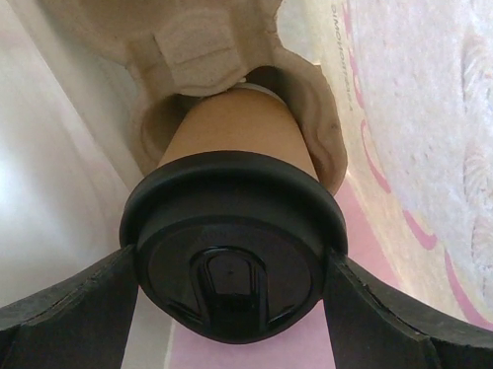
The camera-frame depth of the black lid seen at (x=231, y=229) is 13 centimetres.
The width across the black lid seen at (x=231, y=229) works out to 7 centimetres.
